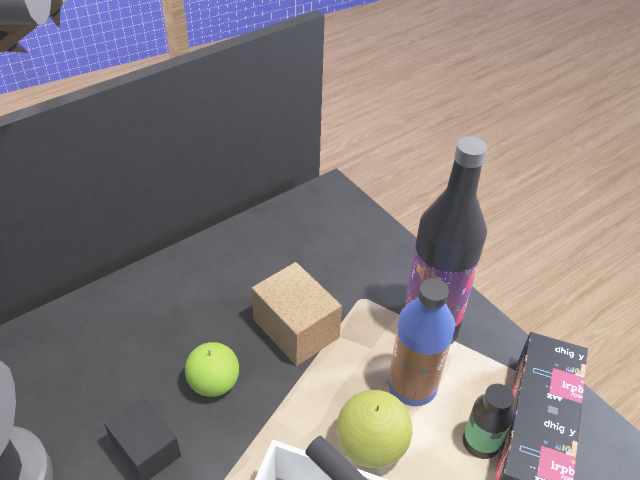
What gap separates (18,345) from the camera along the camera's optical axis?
2.859 ft

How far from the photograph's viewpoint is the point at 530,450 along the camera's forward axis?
28.25 inches

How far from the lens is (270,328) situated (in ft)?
2.86

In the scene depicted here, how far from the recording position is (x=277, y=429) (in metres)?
0.80

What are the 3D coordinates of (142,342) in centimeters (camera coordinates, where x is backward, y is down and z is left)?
(-87.9, 13.1, 22.7)

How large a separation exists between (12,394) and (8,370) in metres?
0.03

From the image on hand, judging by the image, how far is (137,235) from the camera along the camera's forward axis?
40.58 inches

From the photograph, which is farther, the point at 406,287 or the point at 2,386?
the point at 406,287

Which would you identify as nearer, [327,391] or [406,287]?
[327,391]

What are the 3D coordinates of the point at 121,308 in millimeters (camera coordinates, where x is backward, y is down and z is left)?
(-917, 91, 265)

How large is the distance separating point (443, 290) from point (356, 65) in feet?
7.43

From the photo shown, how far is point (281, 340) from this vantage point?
860 millimetres

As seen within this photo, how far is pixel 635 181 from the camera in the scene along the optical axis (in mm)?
2374

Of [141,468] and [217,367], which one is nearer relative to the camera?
[141,468]

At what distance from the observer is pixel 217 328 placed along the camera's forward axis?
2.945ft

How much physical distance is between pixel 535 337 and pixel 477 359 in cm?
8.7

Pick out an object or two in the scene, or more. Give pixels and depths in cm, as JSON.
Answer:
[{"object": "box", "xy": [296, 313], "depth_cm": 83.3}]

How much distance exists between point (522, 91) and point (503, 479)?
2.29 meters
